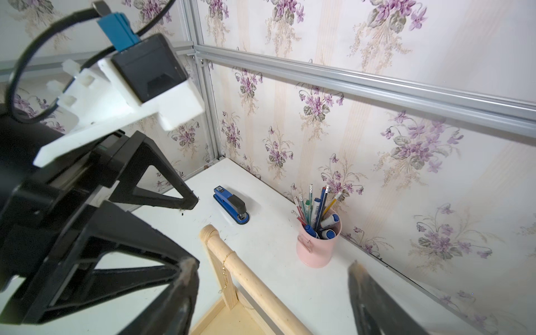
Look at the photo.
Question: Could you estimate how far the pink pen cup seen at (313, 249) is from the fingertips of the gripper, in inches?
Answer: 14.3

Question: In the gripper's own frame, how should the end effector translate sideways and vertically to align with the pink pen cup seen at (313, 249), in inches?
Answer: 3.8 to the right, then 10.1 down

